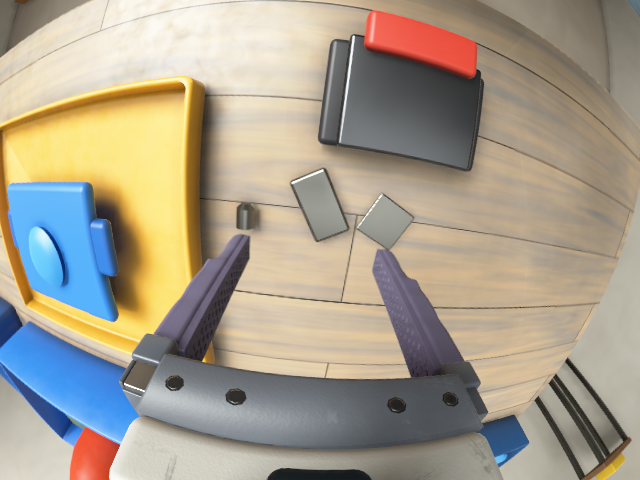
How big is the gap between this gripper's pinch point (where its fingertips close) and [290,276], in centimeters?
21.7

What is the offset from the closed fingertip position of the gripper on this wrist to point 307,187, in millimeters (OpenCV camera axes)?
(-11, -74, 152)

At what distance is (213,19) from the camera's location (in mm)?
240

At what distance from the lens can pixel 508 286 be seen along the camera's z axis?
39.4cm

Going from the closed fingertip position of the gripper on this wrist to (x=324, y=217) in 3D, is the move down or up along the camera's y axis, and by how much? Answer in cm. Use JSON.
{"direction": "up", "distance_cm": 3.8}

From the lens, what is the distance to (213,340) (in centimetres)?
42.8

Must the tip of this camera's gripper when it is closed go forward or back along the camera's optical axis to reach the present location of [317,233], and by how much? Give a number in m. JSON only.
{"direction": "forward", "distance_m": 0.175}

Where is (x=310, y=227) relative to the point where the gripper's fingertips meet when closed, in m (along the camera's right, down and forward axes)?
(-0.008, -0.025, 0.172)

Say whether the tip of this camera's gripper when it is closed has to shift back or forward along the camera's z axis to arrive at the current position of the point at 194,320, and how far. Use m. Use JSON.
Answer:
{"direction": "back", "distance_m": 0.084}

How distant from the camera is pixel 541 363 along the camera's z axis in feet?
1.649

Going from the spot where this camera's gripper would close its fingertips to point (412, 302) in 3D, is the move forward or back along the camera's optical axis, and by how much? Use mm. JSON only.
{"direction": "back", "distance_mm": 57}

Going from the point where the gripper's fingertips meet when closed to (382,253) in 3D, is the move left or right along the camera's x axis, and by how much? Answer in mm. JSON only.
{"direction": "right", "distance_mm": 44}

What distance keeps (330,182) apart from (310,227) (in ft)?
0.210

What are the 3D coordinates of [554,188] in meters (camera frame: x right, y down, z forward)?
(0.411, -0.090, 0.325)

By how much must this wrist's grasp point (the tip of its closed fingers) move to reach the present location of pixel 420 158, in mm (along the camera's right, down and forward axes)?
(114, -98, 95)

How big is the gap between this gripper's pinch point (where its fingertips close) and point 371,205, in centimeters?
19.4

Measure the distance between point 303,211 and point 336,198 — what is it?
1.77 inches

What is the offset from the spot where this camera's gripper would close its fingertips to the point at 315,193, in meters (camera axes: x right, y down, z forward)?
(-0.001, -0.067, 0.155)

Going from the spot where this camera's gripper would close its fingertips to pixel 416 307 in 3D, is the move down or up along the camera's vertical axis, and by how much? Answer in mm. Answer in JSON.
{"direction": "down", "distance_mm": 21}

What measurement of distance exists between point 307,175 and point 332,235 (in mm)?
85
